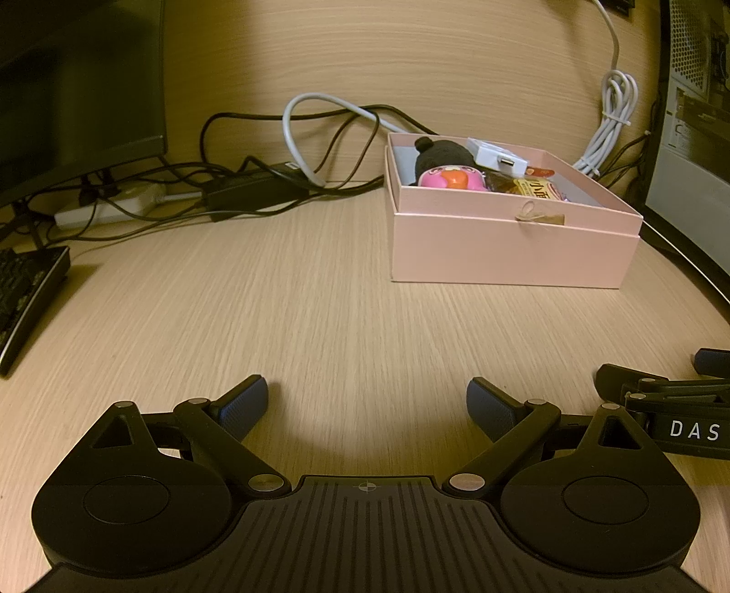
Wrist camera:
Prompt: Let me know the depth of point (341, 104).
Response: 33.5 cm.

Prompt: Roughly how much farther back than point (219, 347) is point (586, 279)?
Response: 4.2 cm.

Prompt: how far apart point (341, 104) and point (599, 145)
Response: 33.0 cm.

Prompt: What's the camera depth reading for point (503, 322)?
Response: 20.3 cm.

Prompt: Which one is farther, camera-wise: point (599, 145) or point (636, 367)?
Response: Point (599, 145).

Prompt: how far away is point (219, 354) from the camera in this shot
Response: 18.1 cm.

